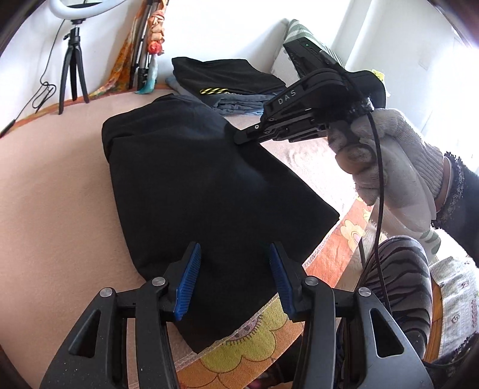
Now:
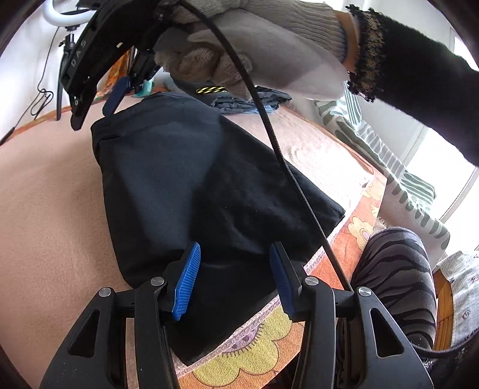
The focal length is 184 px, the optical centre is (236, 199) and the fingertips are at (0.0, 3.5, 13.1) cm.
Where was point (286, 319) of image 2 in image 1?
[282, 312]
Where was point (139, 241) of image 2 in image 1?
[150, 237]
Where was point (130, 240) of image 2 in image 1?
[142, 238]
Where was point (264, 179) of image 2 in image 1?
[264, 181]
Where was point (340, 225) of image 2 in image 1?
[334, 227]
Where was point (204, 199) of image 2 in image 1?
[207, 199]
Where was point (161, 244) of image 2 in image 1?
[169, 241]
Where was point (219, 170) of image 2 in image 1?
[223, 172]
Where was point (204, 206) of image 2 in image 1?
[208, 206]
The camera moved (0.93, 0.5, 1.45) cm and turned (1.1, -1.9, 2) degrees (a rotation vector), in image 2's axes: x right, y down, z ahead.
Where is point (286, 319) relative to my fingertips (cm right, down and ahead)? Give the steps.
Same point in image 1: (282, 312)
Lens distortion: too large to triangulate
Estimated depth ≈ 11.8 cm
Right of the camera ≈ 3.9 cm
Down from the camera ≈ 9.4 cm
Offset = (right, down, depth) - fingertips = (3.9, 9.4, 11.8) - (0.0, 3.5, 13.1) = (3.9, 5.9, -1.3) cm
Between the fingers? no
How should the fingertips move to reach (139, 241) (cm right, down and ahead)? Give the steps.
Same point in image 1: (150, 237)
Lens distortion: too large to triangulate
Estimated depth ≈ 11.3 cm
Right of the camera ≈ -6.7 cm
Down from the camera ≈ 2.9 cm
Offset = (right, down, depth) - fingertips = (-6.7, 2.9, 11.3) - (0.0, 3.5, 13.1) = (-6.7, -0.6, -1.8) cm
Between the fingers? no
